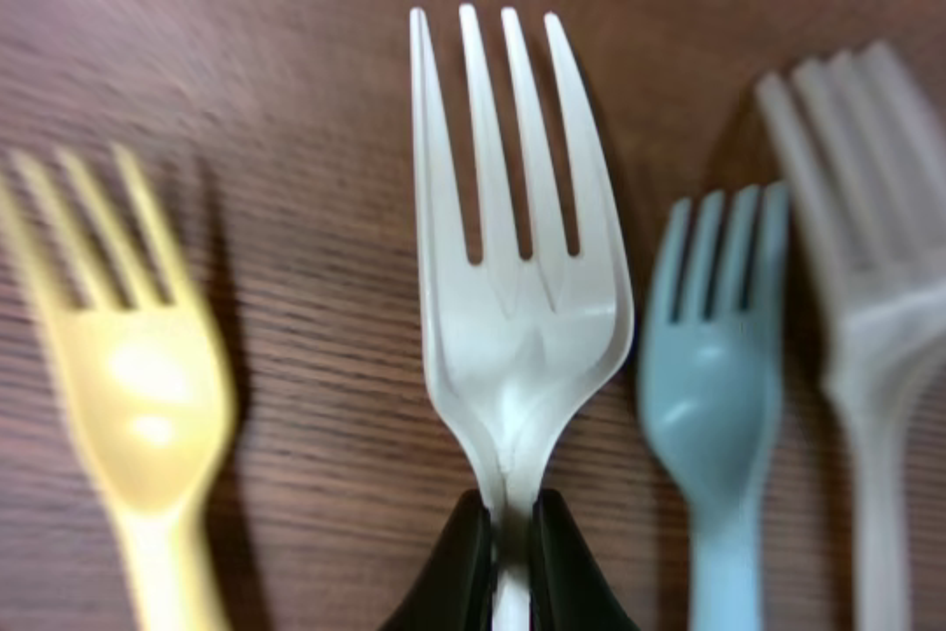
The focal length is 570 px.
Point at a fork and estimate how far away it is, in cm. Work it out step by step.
Location: (132, 335)
Endpoints: (63, 402), (219, 343)
Apparent size = √((219 - 63)² + (402 - 343)²) = 167 px
Real size ≈ 2.6 cm
Distance = focal length · real size / apparent size = 570 · 2.6 / 167 = 8.9 cm
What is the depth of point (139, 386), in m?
0.09
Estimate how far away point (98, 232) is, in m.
0.09
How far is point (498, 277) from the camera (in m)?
0.09
